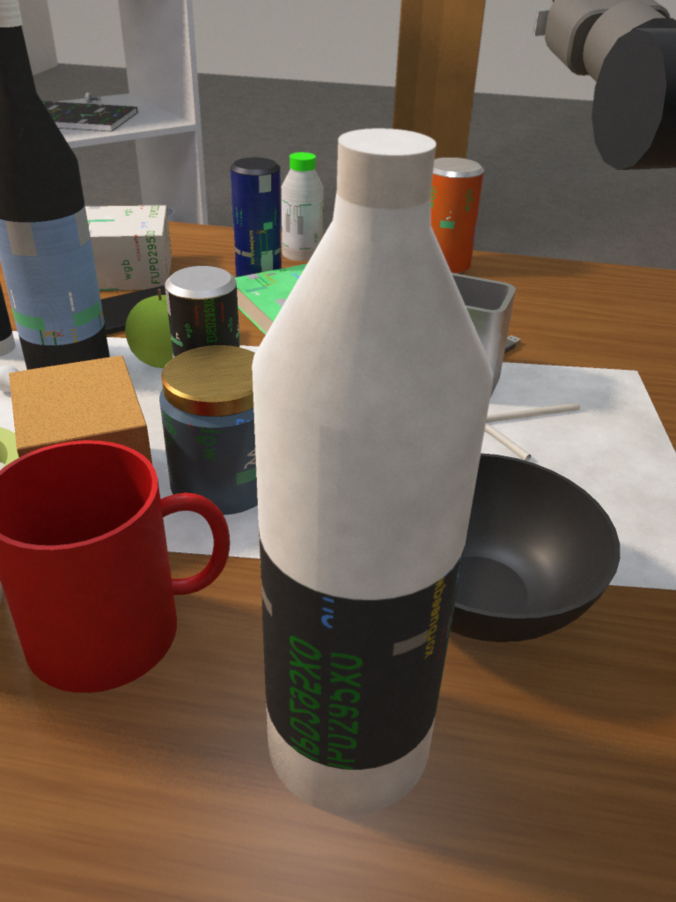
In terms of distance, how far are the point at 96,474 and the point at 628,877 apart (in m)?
0.35

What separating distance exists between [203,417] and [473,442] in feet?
0.91

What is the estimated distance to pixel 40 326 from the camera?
2.189 ft

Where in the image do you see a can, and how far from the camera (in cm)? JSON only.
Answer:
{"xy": [456, 209], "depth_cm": 87.3}

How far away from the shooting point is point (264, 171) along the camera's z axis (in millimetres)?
801

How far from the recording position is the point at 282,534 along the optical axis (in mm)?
293

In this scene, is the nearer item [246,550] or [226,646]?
[226,646]

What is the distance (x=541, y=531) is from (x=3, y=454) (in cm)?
40.8

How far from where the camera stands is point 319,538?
0.919ft

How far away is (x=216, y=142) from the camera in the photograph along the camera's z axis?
11.804 feet

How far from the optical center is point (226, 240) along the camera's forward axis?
3.265ft

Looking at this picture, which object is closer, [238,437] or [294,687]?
[294,687]

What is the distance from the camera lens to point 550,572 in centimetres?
51.0

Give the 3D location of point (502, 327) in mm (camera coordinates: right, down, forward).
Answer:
(140, -106, 660)

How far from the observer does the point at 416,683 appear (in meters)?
0.34

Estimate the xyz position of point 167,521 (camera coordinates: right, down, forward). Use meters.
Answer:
(-0.123, 0.051, 0.557)

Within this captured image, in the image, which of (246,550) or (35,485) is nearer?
(35,485)

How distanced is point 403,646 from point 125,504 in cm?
22.2
